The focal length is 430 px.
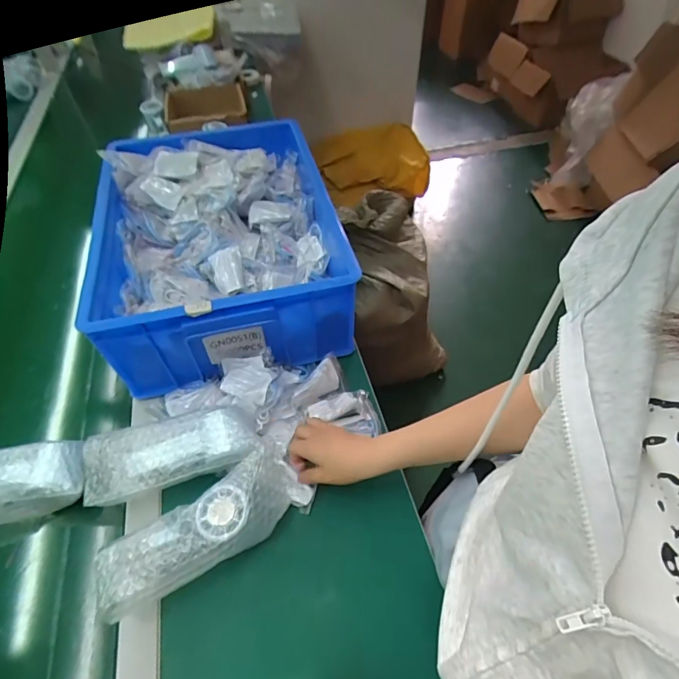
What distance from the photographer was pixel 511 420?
1.339 ft

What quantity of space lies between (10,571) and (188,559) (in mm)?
549

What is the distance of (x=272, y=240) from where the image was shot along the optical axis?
68.5 centimetres

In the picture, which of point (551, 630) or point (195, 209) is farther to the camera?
point (195, 209)

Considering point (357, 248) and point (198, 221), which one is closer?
point (198, 221)

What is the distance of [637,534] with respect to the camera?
183mm

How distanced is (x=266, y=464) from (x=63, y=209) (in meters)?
1.120

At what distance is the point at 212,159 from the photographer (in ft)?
2.382

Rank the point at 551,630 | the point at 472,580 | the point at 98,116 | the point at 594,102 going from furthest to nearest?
the point at 594,102 > the point at 98,116 > the point at 472,580 > the point at 551,630

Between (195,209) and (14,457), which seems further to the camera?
(195,209)

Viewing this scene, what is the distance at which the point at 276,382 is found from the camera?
0.568 meters

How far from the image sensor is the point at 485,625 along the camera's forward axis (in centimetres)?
25.9

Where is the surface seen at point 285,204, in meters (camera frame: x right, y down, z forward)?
(-0.090, -0.223, 0.713)

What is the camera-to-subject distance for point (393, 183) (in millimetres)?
1974

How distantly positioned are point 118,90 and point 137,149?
41.9 cm

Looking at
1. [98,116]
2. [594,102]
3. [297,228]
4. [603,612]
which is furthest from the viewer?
[594,102]

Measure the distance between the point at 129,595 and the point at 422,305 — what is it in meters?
0.957

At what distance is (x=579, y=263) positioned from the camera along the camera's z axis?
23.5 centimetres

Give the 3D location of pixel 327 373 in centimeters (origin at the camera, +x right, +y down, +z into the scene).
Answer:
(-1.7, 4.7, 59.3)

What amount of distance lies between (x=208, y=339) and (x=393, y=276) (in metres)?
0.677

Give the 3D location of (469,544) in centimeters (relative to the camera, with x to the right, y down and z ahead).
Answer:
(10.5, 16.5, 34.9)

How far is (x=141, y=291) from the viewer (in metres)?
0.625

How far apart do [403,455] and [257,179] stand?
492 mm
